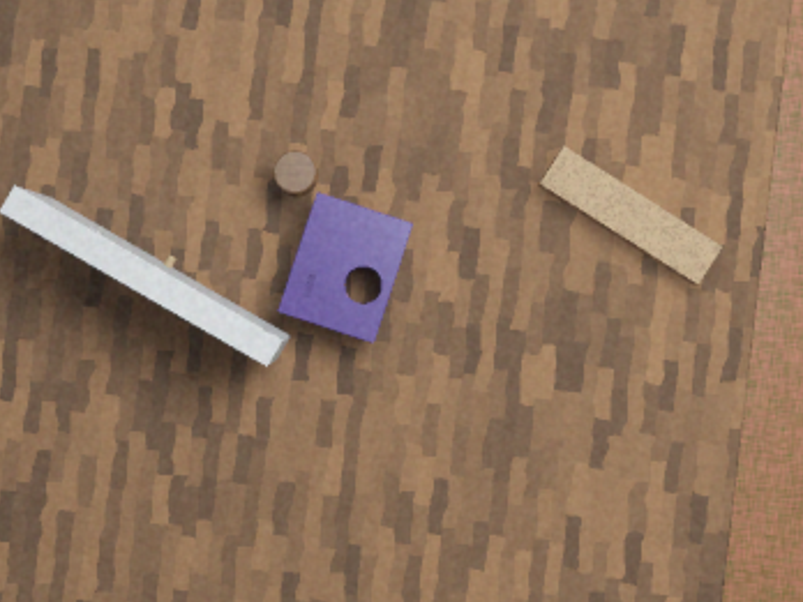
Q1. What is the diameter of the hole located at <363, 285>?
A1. approx. 29 mm

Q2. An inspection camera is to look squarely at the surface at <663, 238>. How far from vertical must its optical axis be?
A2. approx. 0 degrees

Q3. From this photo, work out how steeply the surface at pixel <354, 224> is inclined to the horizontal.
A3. approx. 0 degrees

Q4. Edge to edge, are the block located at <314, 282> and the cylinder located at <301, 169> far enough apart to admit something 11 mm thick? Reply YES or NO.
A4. NO

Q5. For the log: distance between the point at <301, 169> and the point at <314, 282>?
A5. approx. 87 mm

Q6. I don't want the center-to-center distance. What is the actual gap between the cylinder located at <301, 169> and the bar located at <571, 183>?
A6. approx. 174 mm

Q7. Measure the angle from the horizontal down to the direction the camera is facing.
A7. approx. 88 degrees

